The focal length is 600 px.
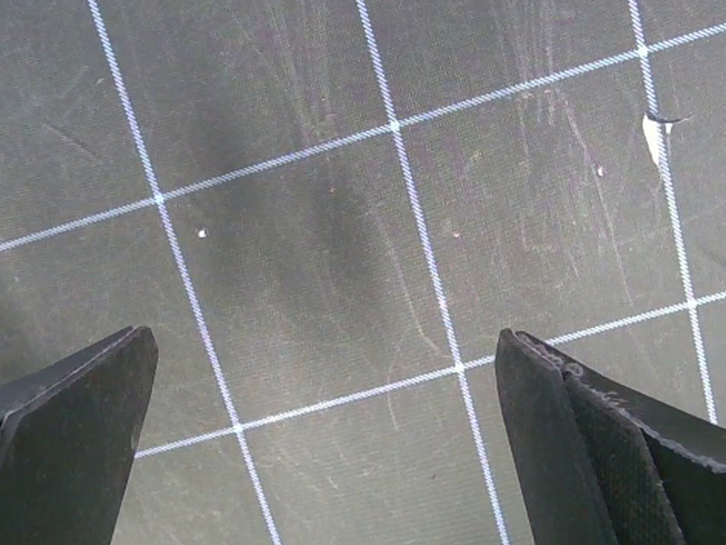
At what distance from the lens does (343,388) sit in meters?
0.27

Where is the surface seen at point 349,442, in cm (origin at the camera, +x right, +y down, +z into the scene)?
(-0.6, 7.8, 27.5)

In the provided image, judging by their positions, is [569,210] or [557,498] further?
[569,210]

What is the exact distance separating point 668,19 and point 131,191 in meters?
0.23

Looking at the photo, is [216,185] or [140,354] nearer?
[140,354]

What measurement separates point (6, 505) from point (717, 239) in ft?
0.90

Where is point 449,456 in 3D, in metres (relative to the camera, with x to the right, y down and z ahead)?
(0.039, 0.084, 0.277)

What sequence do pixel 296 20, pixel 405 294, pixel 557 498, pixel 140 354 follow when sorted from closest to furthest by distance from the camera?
pixel 557 498 < pixel 140 354 < pixel 296 20 < pixel 405 294

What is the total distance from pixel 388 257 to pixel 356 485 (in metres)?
0.11

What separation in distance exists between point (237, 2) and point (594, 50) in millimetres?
145

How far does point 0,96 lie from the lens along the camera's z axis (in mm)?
244

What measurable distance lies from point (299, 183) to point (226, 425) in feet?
0.38

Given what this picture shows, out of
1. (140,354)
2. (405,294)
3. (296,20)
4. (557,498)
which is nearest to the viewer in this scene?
(557,498)

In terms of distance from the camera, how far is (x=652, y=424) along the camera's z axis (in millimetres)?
88

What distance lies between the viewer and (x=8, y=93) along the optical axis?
0.24 meters

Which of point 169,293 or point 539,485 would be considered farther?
point 169,293

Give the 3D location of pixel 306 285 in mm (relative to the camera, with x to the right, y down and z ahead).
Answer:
(-25, 6, 261)

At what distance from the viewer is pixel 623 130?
0.25m

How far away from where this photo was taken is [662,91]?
0.822 ft

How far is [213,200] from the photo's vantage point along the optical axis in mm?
254

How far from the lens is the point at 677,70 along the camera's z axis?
0.817 ft

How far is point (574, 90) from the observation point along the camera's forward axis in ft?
0.82
